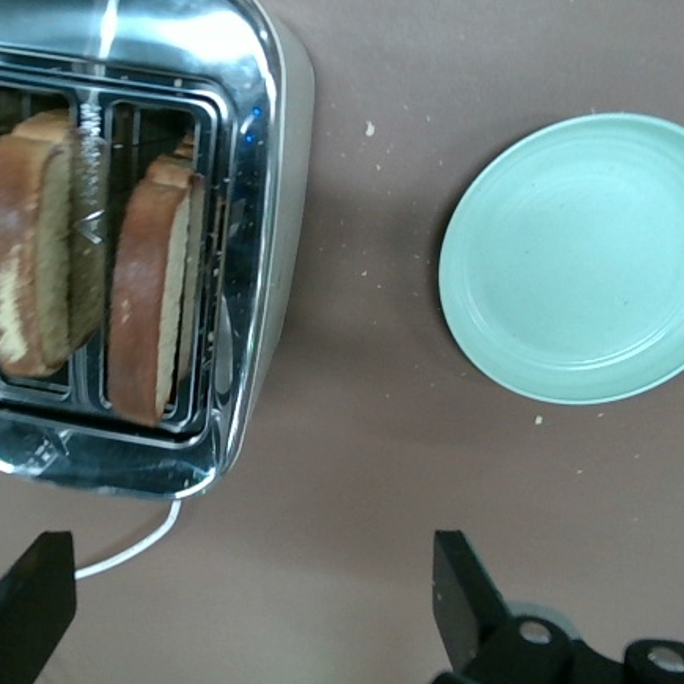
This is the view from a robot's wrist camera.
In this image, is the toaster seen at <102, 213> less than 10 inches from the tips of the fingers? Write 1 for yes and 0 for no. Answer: 1
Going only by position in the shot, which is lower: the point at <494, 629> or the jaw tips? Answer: the point at <494, 629>
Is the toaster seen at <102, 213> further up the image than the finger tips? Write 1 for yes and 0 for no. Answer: 1
